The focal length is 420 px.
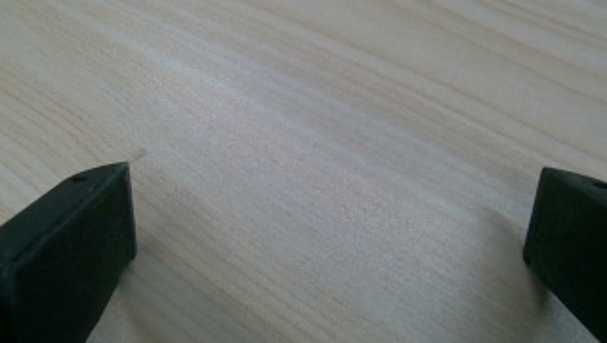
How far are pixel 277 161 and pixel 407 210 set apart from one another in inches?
1.38

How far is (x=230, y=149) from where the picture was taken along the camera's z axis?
110mm

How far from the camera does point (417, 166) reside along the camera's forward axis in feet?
0.36

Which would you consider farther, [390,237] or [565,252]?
[390,237]

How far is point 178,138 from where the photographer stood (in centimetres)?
11.1

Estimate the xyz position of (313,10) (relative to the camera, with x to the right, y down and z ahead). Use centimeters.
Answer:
(0.3, -5.2, 13.1)

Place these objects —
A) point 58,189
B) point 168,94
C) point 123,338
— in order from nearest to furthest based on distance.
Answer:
point 58,189 → point 123,338 → point 168,94

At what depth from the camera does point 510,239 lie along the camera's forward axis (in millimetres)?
102

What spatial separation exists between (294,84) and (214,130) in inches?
1.05

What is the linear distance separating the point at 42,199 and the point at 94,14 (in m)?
0.09

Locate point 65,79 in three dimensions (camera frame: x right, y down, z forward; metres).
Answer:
(-0.070, -0.027, 0.117)

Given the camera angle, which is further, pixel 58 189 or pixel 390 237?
pixel 390 237

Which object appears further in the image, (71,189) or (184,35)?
(184,35)

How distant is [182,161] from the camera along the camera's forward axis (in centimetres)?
10.8

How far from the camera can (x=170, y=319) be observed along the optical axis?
0.09 metres

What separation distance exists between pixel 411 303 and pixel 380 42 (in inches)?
2.98

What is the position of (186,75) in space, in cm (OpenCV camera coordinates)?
(-3.4, -2.8, 11.9)

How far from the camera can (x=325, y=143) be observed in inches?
4.39

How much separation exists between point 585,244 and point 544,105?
0.06 metres

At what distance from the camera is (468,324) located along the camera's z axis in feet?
0.31

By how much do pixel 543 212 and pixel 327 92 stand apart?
0.203ft

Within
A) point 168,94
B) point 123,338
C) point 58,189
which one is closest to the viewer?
point 58,189

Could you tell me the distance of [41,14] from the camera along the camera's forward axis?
0.417 feet
